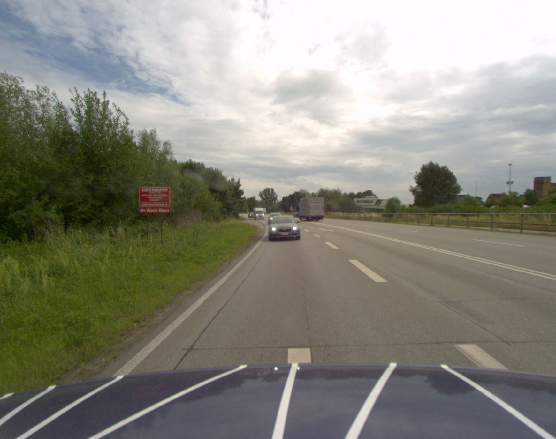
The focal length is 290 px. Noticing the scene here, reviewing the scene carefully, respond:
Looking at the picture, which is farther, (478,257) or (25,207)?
(25,207)

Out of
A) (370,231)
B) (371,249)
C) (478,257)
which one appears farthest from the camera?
(370,231)

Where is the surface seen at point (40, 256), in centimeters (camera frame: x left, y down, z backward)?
(599, 95, -778)

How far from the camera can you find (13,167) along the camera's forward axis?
1186 cm

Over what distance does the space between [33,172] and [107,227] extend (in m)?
3.73

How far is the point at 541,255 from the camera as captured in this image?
9245mm

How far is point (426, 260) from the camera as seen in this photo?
29.6 ft

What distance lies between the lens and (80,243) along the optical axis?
10241 millimetres

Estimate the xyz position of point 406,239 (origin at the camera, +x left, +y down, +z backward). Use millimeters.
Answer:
(-7169, 1090, -15686)

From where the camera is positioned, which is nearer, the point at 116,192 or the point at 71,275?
the point at 71,275

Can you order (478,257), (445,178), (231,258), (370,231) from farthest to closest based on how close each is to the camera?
(445,178)
(370,231)
(231,258)
(478,257)

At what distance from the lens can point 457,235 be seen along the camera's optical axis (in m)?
16.5

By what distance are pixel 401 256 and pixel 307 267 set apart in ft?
12.0

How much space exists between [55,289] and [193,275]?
2841 millimetres

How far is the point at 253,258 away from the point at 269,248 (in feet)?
10.8

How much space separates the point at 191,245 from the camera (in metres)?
12.8

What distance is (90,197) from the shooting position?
14.6 metres

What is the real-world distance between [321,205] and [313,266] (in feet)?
124

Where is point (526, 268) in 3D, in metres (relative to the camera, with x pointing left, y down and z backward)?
(-6.66, 1.32, -7.36)

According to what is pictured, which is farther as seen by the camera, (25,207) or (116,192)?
(116,192)

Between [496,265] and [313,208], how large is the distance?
3806 cm

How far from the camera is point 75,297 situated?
5527 mm

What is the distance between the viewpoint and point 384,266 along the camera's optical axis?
8361mm
